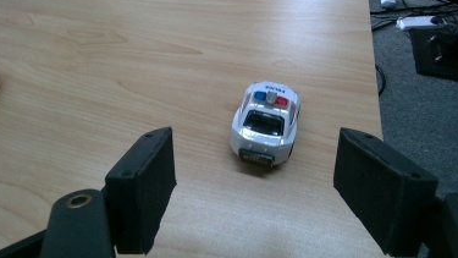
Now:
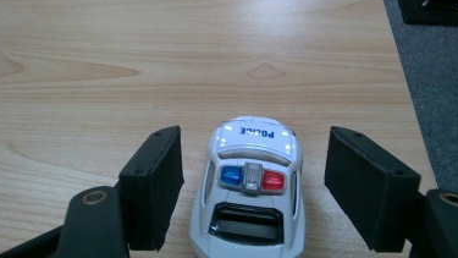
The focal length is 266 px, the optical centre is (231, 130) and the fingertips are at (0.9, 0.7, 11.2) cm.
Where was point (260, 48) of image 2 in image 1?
[282, 50]
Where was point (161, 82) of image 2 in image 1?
[216, 60]
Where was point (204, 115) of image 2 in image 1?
[241, 82]
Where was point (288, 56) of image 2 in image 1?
[300, 57]
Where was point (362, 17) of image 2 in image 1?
[355, 41]
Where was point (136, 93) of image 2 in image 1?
[199, 64]
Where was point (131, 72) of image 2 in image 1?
[196, 52]
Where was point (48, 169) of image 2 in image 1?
[141, 97]
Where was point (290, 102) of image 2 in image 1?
[297, 83]
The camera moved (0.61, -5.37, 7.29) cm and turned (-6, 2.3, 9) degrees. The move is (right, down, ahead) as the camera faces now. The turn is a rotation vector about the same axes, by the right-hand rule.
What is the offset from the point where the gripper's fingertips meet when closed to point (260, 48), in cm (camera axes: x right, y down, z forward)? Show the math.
In image 1: (282, 50)
Lens distortion: small
Without the rotation = (282, 50) rotated by (6, -2.3, -9) degrees = (257, 13)
Parallax in y = 13 - 48 = -35 px
Pixels from centre = 13 - 130 = -117 px
Depth = (focal length * move down - pixels from centre * move ahead) / parallax = (266 * (-5.37) - (-117) * 7.29) / (-35) = (-1428.42 - (-852.93)) / (-35) = -575.49 / (-35) = 16.4 cm
Right of the camera = (x - centre x) * depth / focal length = (260 - 231) * 16.4 / 266 = 1.8 cm
Down from the camera = (y - centre y) * depth / focal length = (48 - 130) * 16.4 / 266 = -5.1 cm
From the fingertips = (right, down, depth) - fingertips = (1.8, -5.1, 16.4) - (0.9, 0.7, 11.2) = (0.9, -5.8, 5.2) cm
Between the fingers? no
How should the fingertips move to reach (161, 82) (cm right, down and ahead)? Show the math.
In image 1: (216, 60)
Lens distortion: small
Without the rotation = (216, 60) rotated by (6, -2.3, -9) degrees = (191, 33)
Parallax in y = 33 - 82 = -49 px
Pixels from centre = 33 - 130 = -97 px
Depth = (focal length * move down - pixels from centre * move ahead) / parallax = (266 * (-5.37) - (-97) * 7.29) / (-49) = (-1428.42 - (-707.13)) / (-49) = -721.29 / (-49) = 14.7 cm
Right of the camera = (x - centre x) * depth / focal length = (161 - 231) * 14.7 / 266 = -3.9 cm
Down from the camera = (y - centre y) * depth / focal length = (82 - 130) * 14.7 / 266 = -2.7 cm
From the fingertips = (right, down, depth) - fingertips = (-3.9, -2.7, 14.7) - (0.9, 0.7, 11.2) = (-4.8, -3.4, 3.5) cm
Between the fingers? no
